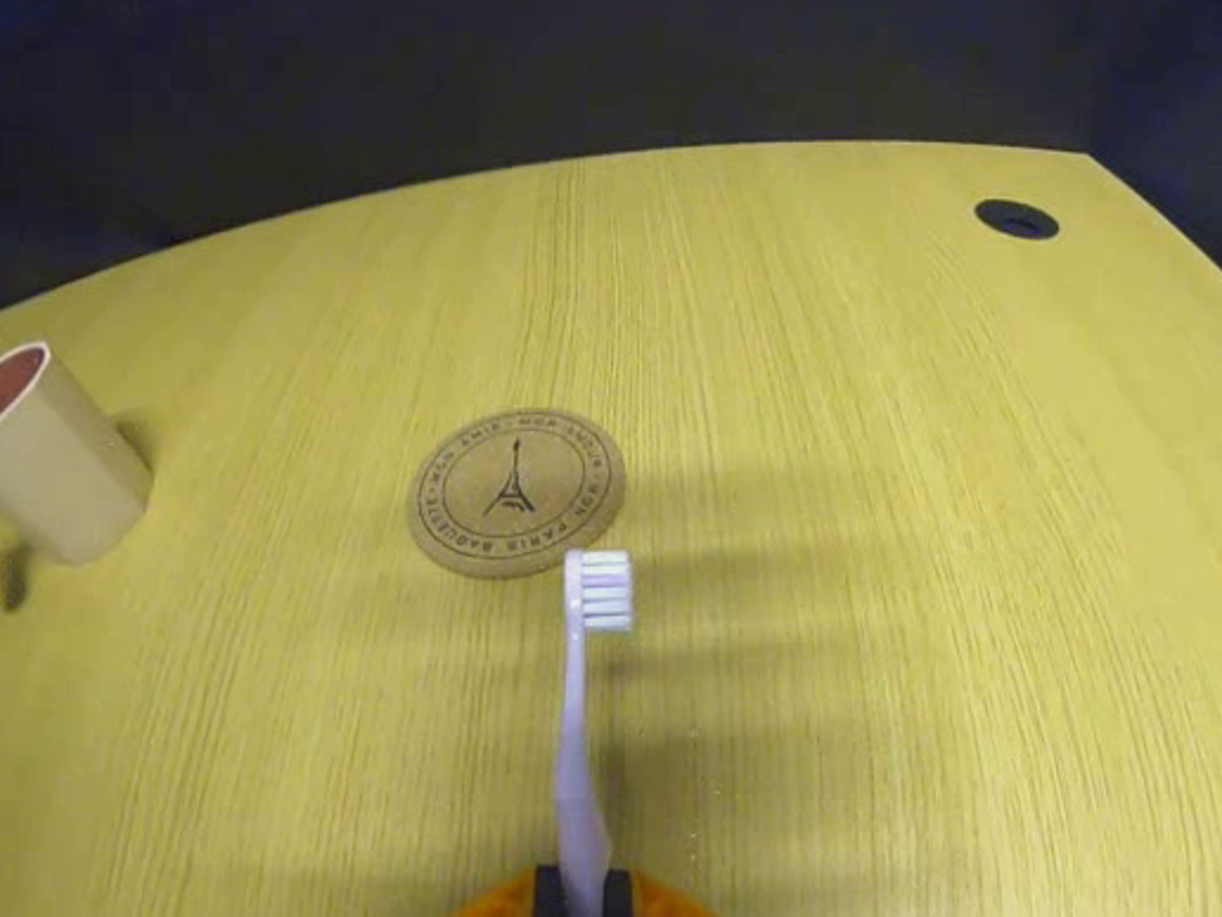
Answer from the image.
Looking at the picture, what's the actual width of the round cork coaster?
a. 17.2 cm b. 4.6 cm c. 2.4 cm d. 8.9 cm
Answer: d
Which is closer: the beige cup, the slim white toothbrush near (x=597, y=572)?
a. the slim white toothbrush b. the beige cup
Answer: a
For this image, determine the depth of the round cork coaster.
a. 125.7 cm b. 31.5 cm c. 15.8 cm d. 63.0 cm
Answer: b
